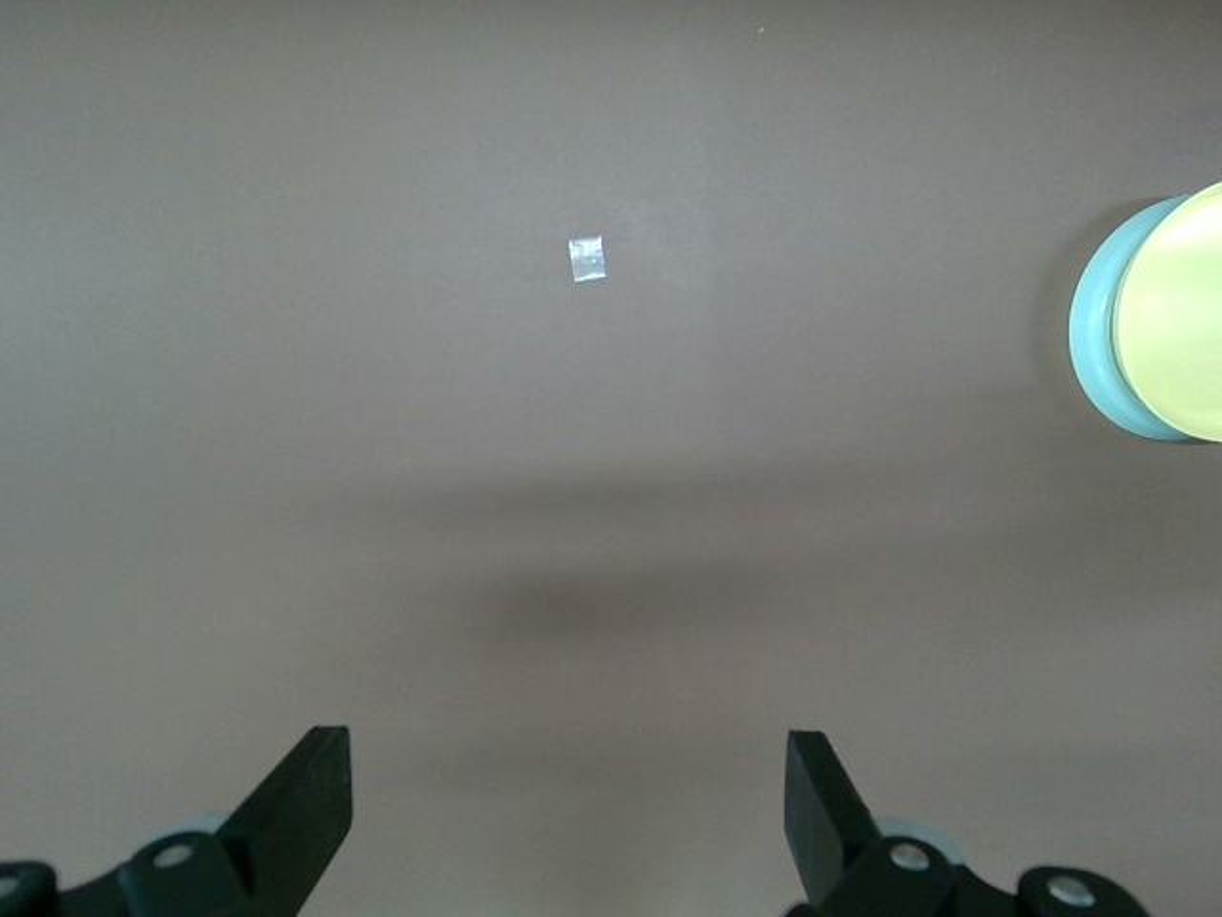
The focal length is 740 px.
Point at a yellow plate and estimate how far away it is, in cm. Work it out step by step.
Position in the image: (1169, 300)
Opposite edges: (1167, 216), (1167, 421)
Apparent size = 421 − 216 = 205 px
Real size ≈ 13.7 cm
Distance from the camera = focal length × real size / apparent size = 740 × 13.7 / 205 = 49.5 cm
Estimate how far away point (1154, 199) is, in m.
0.539
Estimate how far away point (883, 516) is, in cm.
57.8
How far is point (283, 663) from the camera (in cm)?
59.9
